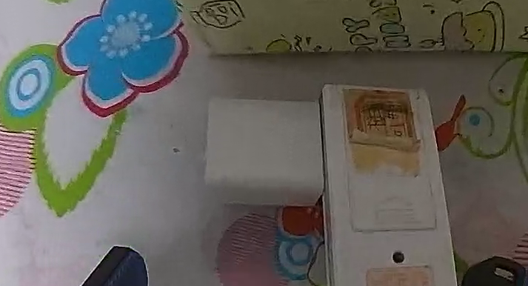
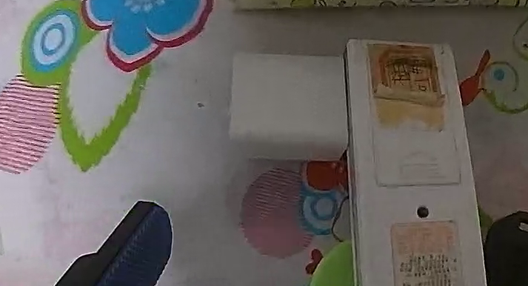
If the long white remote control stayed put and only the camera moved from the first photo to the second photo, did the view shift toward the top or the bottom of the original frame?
the bottom
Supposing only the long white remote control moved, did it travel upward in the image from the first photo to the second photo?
yes
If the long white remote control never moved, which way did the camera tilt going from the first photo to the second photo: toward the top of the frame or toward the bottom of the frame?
toward the bottom of the frame
